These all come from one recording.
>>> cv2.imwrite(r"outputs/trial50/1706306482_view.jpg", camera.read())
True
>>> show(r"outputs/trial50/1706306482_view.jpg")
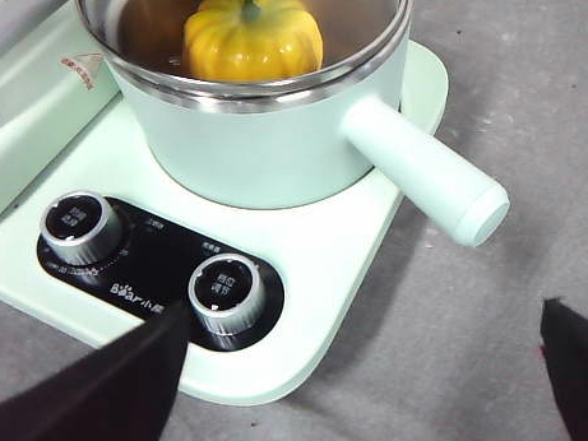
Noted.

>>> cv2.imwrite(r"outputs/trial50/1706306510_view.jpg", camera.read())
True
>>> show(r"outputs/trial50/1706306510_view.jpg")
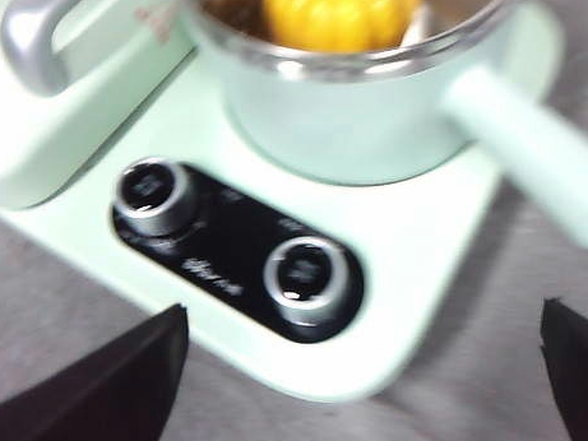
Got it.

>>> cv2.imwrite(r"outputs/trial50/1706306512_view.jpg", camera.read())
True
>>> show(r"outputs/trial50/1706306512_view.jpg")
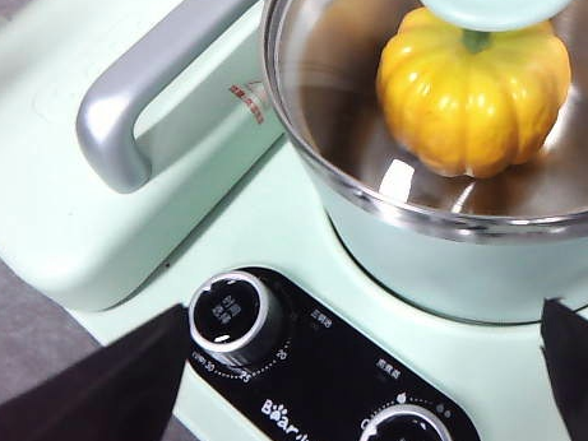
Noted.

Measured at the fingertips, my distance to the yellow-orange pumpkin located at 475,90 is 12.7 centimetres.
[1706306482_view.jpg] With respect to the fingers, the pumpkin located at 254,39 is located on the left.
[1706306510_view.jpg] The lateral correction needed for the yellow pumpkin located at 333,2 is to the left.
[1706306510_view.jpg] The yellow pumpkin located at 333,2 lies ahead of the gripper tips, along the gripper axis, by 19.0 centimetres.
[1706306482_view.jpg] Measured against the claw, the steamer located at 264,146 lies left.
